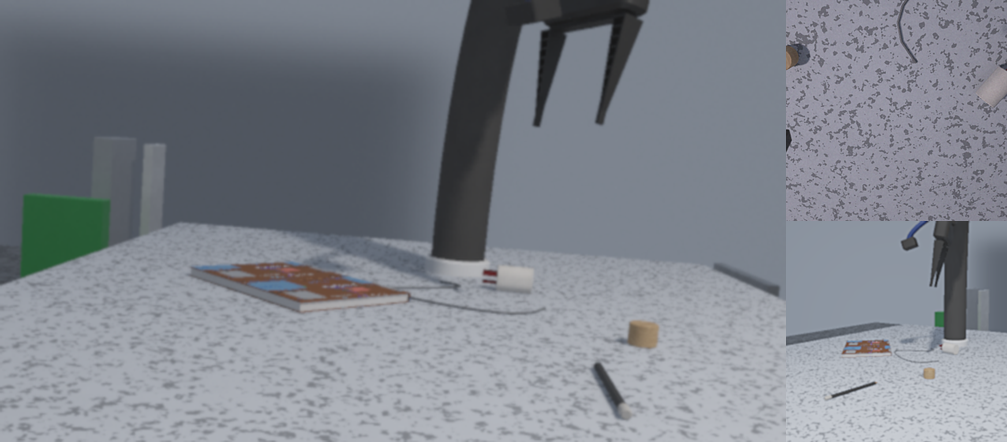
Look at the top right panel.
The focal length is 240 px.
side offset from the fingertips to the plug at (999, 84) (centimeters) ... right by 12.7
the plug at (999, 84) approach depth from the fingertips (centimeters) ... 16.2
